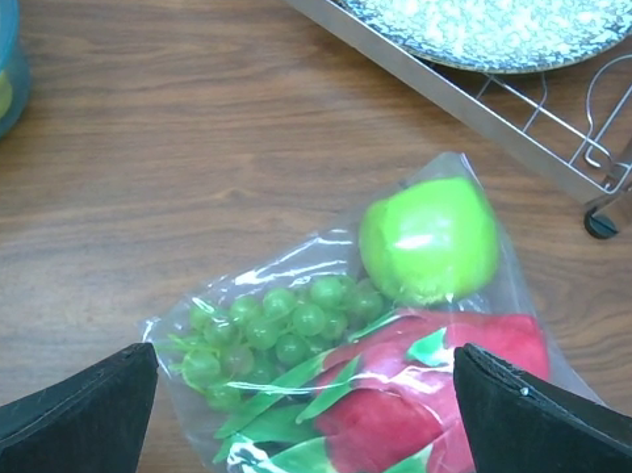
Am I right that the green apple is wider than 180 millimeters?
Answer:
No
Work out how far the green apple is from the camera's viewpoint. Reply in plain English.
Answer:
272 millimeters.
